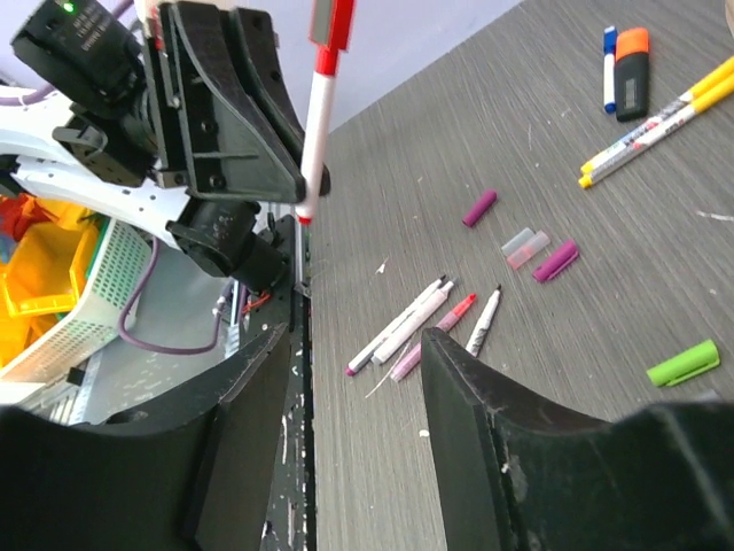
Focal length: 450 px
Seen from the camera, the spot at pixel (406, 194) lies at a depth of 532 mm.
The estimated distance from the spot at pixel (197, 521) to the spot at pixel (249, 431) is 28 mm.
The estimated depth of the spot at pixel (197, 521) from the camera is 69 mm.
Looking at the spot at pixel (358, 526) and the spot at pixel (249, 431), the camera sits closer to the spot at pixel (249, 431).
